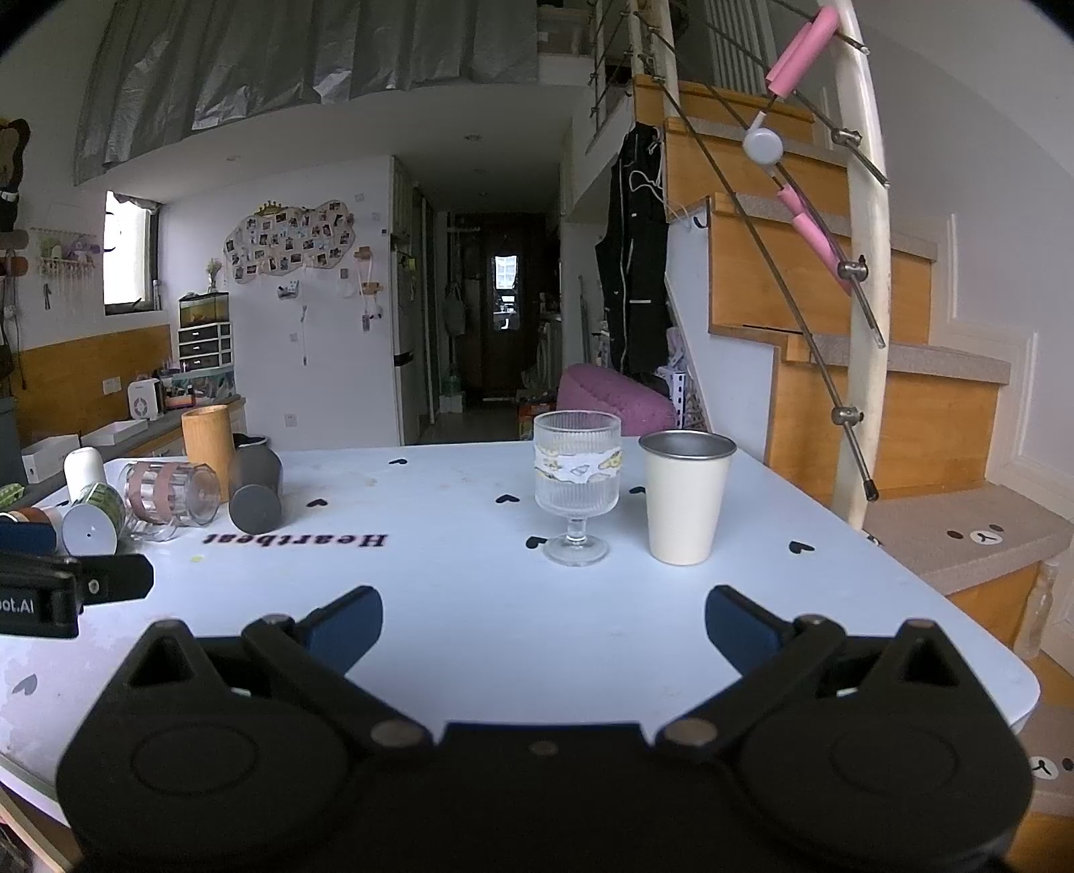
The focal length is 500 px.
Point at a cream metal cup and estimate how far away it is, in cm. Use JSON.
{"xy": [685, 494], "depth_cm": 38.0}
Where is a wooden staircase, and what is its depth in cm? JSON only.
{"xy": [940, 417], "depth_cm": 66.4}
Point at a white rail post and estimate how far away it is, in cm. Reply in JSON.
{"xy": [876, 266], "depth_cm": 42.6}
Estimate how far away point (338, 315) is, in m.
2.68
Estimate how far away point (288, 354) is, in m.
2.71
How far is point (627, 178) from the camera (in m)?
1.13
